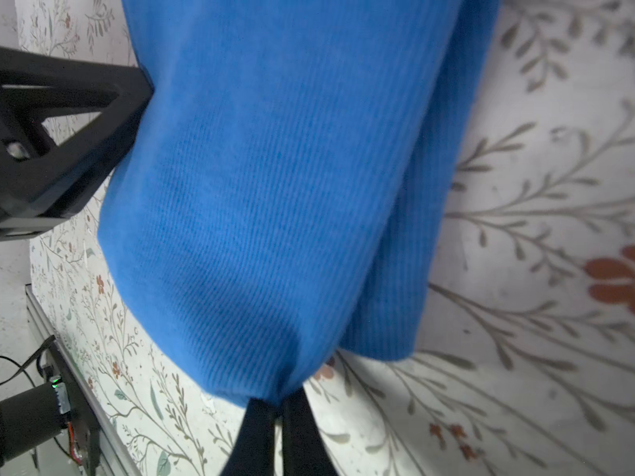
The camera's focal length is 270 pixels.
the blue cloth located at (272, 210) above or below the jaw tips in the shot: Above.
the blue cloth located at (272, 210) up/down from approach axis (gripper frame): Move 56 millimetres up.
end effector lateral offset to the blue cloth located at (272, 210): Left by 1 millimetre.
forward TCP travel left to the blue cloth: 14 millimetres.
